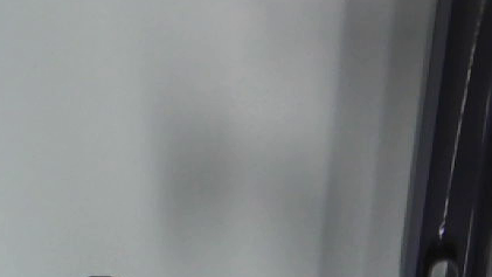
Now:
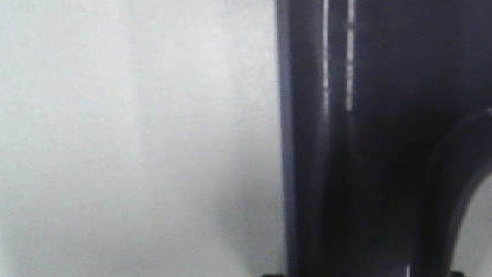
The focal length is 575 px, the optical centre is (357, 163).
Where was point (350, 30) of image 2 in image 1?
out of view
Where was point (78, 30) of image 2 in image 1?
out of view
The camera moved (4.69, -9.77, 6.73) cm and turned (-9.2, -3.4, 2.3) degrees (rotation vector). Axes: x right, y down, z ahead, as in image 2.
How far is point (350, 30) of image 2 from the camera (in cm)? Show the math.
Match in image 1: out of view, so can't triangulate
Estimated depth ≈ 11.0 cm
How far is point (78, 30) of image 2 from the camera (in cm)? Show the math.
Match in image 1: out of view, so can't triangulate
Estimated depth ≈ 10.7 cm
